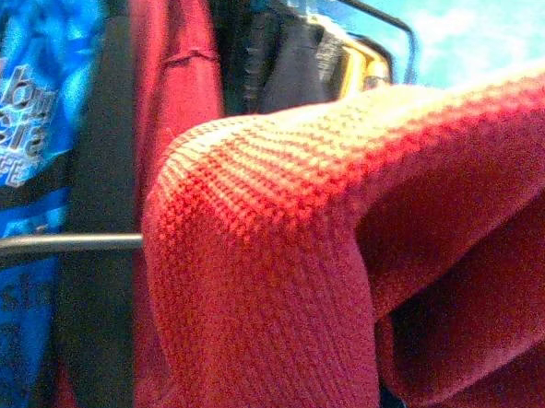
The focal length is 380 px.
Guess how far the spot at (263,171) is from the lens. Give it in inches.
2.5 inches

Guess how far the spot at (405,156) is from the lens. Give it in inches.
2.1 inches

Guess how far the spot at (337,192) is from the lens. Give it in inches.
2.2 inches

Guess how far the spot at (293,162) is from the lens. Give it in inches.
2.4 inches

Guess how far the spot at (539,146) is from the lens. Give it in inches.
2.0 inches

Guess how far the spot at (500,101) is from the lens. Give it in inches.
2.0 inches

